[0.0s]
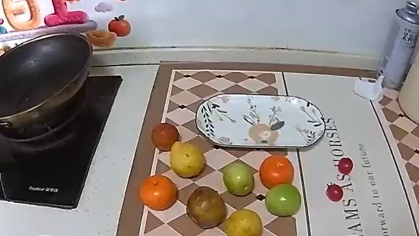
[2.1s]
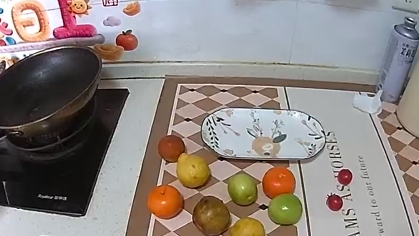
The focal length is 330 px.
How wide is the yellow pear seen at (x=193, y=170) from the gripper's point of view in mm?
approx. 64 mm
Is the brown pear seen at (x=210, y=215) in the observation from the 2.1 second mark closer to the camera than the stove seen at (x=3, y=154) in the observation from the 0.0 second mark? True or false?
true
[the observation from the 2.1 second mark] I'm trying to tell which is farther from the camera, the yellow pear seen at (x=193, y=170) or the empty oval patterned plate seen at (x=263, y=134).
the empty oval patterned plate
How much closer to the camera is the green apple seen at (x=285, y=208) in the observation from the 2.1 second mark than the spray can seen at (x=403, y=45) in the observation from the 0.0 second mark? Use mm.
131 mm
